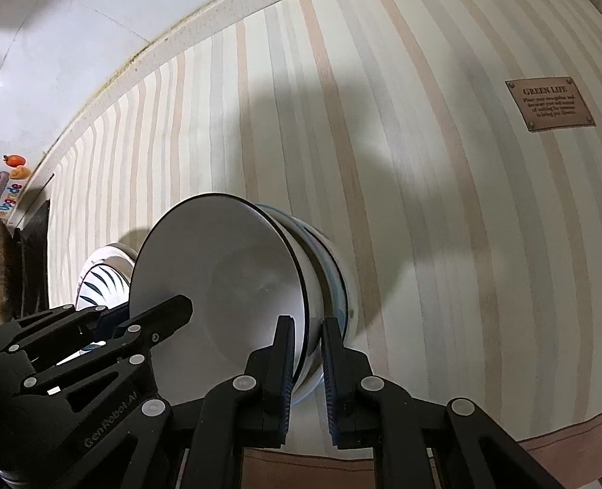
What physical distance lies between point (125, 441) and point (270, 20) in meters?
0.379

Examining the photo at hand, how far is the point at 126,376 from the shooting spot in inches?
3.48

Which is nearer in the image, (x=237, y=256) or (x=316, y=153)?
(x=237, y=256)

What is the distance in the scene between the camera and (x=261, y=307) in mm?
178

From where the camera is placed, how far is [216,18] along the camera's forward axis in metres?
0.281

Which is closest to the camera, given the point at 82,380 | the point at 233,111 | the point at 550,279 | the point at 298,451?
the point at 82,380

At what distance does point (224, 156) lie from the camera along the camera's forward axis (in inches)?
10.75

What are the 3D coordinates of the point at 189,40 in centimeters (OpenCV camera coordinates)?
(-15.0, -27.2, 30.7)

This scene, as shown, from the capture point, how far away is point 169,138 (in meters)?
0.312

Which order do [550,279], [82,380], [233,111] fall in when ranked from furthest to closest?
[233,111] > [550,279] > [82,380]

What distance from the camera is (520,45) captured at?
0.164m

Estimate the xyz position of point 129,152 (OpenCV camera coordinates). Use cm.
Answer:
(-23.5, -12.6, 34.6)

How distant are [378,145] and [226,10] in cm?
26.6

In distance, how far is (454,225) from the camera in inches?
7.38

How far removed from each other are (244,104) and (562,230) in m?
0.300

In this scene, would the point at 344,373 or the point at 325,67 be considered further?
the point at 325,67

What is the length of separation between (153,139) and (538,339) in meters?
0.441

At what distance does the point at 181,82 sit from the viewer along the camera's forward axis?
0.319m

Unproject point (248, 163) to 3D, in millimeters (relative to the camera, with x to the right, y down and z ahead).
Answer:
(-48, -74, 261)

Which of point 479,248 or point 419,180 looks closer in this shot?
point 479,248

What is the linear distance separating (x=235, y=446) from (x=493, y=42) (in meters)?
0.316

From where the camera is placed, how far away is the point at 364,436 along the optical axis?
0.206ft

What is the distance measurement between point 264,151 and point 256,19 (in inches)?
7.53
